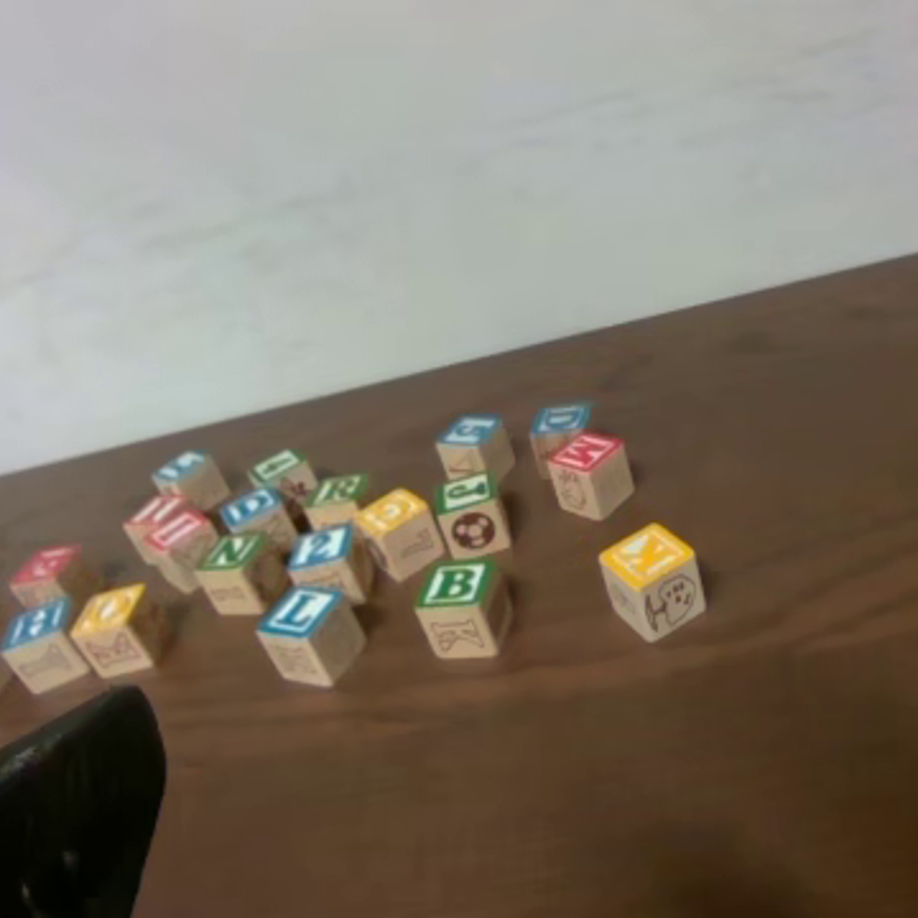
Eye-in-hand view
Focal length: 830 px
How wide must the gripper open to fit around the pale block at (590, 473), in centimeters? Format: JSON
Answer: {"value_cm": 3.9}
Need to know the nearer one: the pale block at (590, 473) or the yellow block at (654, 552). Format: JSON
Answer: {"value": "yellow block"}
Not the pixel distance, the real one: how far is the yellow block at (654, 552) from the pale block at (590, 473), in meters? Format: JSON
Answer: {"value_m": 0.079}
